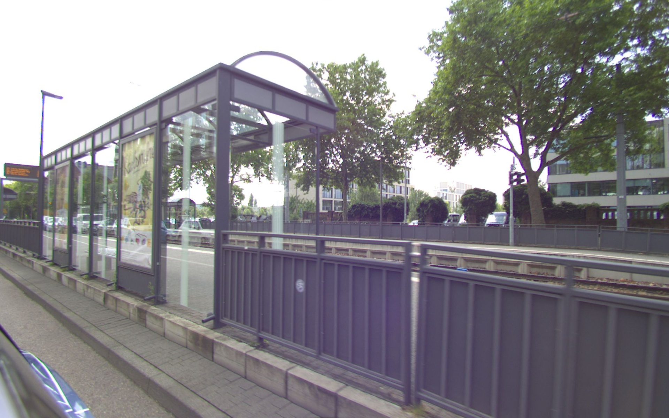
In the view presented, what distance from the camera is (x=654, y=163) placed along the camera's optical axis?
167 feet

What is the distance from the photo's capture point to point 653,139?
24.6 metres

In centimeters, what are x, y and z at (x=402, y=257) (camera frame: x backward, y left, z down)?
(-1397, -294, 194)

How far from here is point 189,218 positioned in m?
3.85

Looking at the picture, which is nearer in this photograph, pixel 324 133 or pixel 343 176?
pixel 324 133

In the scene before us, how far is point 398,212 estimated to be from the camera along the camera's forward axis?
1577 inches

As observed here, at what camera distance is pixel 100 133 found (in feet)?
19.2

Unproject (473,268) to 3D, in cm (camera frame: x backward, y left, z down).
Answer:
(-1210, -500, 207)

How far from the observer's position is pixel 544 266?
10685mm

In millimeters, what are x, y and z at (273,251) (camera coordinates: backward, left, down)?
(-17862, 2874, 2198)

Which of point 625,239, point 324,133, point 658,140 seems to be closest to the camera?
point 324,133

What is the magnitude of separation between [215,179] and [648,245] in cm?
1548

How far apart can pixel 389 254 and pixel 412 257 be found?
3.36 ft

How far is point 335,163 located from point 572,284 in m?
24.9

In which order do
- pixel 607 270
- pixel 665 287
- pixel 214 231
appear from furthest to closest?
1. pixel 607 270
2. pixel 665 287
3. pixel 214 231

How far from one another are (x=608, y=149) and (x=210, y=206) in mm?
31760

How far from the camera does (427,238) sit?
17873mm

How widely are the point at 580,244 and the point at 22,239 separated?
1927 cm

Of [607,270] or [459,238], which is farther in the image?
[459,238]

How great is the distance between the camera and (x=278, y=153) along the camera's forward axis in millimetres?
3996

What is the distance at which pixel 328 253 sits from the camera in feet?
54.5

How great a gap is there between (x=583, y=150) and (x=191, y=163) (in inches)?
1183

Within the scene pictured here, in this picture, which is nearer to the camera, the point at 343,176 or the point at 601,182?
the point at 343,176
